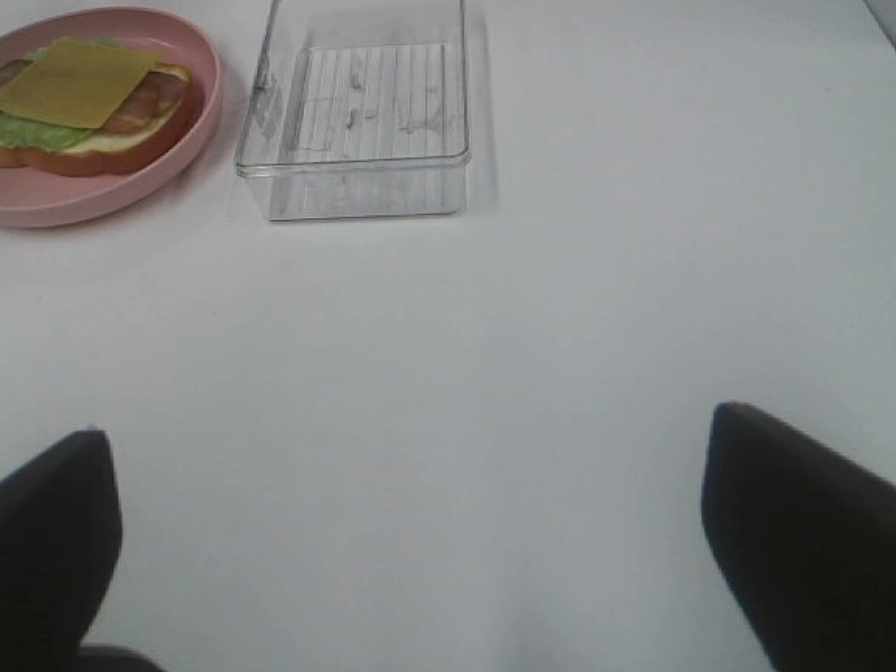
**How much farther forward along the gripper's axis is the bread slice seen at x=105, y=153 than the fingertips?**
Approximately 38.2 cm.

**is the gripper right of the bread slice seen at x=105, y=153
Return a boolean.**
True

